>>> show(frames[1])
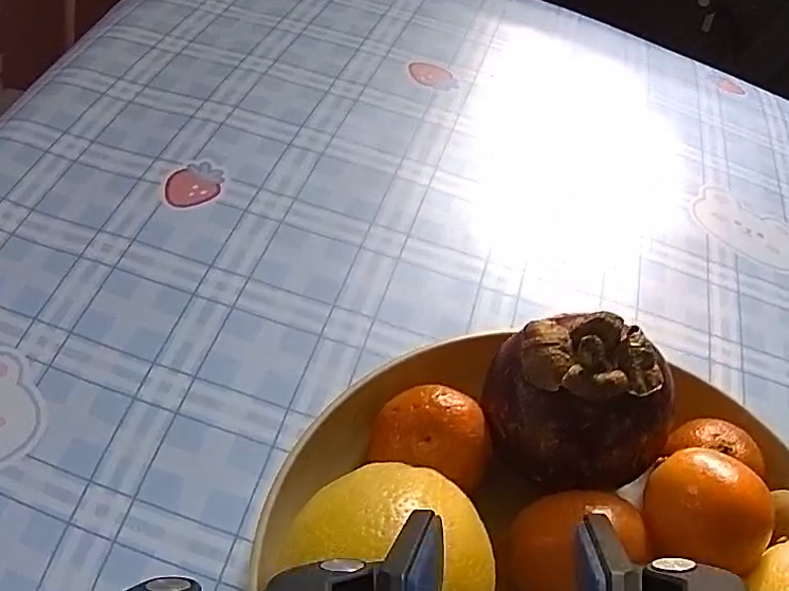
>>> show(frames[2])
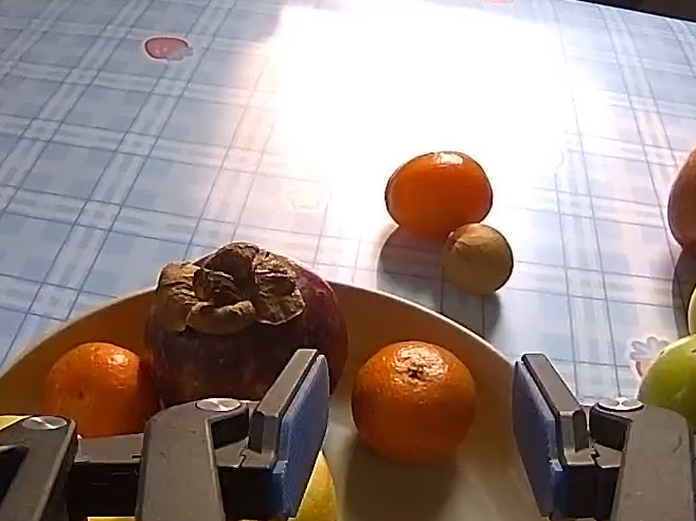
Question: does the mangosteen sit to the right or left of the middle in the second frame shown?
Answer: left

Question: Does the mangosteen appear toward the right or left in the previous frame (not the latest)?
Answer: right

